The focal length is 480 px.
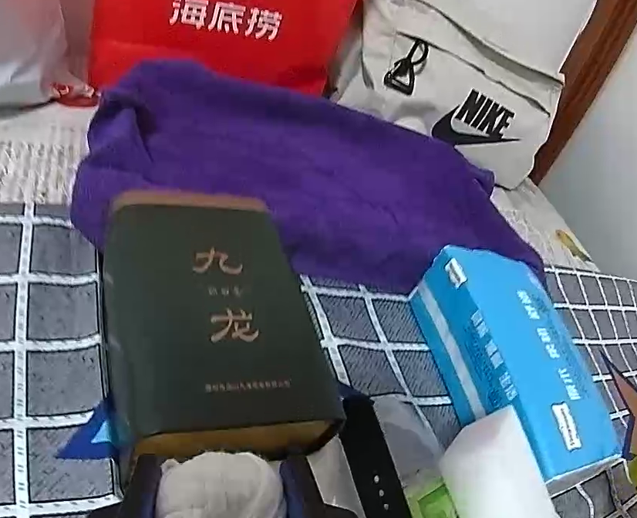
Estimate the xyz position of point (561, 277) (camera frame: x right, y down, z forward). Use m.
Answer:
(0.256, 0.008, 0.451)

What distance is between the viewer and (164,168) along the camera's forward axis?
31.3 cm

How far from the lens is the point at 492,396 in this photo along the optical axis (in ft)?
0.800

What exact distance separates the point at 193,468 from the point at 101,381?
109 mm

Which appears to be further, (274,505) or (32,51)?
(32,51)

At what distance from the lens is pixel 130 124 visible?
0.967 feet

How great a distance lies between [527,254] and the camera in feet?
1.260

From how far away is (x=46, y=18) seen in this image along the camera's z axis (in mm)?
302

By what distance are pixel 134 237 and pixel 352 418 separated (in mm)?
119

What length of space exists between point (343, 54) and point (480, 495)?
43.2 centimetres

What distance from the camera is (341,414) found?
0.165m

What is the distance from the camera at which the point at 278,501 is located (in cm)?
10.3

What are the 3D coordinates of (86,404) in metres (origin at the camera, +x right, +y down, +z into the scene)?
(-0.099, 0.061, 0.178)

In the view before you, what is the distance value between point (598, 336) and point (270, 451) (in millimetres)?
414

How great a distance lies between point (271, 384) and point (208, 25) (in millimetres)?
341

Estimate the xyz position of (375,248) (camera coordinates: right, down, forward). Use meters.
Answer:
(0.036, -0.007, 0.295)

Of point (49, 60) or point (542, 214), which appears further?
point (542, 214)

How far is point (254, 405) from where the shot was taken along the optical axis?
0.493ft

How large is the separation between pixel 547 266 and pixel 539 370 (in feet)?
0.793

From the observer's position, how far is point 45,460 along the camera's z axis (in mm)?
154

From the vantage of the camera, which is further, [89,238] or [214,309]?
[89,238]

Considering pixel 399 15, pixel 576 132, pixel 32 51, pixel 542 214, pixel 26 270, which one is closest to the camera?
pixel 26 270

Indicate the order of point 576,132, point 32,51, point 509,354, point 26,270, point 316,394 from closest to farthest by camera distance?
1. point 316,394
2. point 26,270
3. point 509,354
4. point 32,51
5. point 576,132
